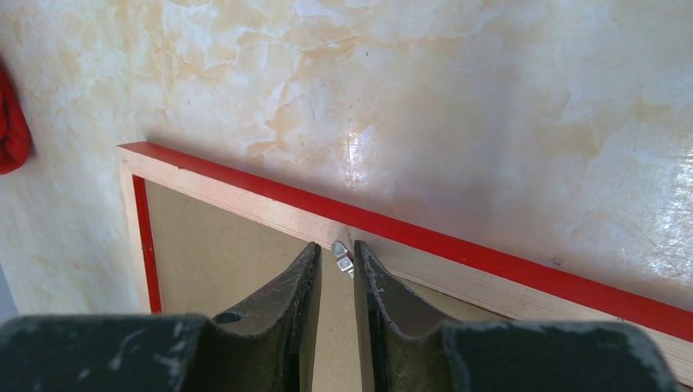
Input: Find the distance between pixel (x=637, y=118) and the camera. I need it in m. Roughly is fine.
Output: 0.11 metres
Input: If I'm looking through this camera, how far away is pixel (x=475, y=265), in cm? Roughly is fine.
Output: 13 centimetres
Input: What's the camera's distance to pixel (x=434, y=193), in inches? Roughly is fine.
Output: 6 inches
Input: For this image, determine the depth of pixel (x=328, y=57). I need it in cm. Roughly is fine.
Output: 16 centimetres
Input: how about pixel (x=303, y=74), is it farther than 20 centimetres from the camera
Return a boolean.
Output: False
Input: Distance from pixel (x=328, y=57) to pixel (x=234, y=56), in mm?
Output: 58 millimetres
